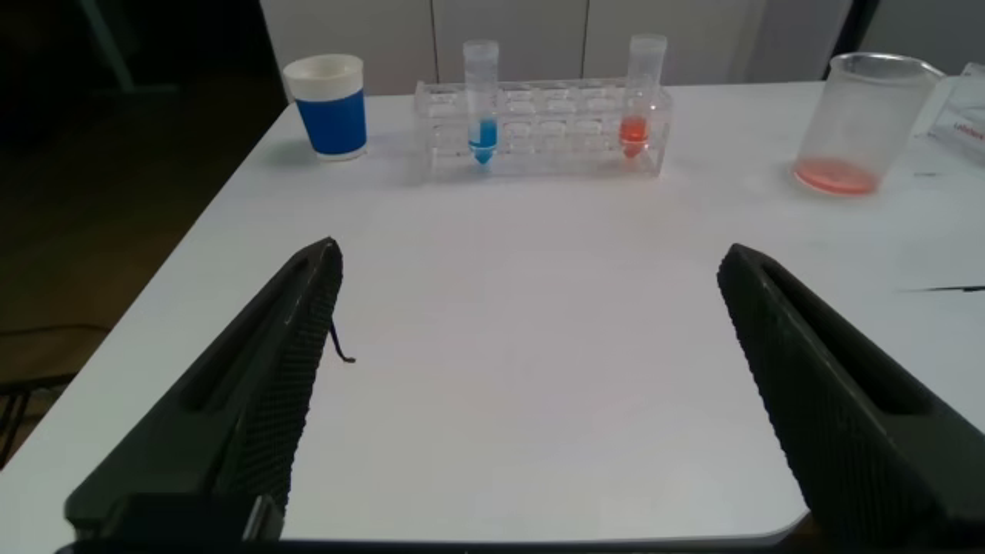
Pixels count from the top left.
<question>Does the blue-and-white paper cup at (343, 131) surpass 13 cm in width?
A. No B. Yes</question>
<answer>A. No</answer>
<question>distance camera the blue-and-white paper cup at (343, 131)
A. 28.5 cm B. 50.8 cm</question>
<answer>B. 50.8 cm</answer>
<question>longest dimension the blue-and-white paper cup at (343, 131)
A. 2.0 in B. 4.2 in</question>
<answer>B. 4.2 in</answer>
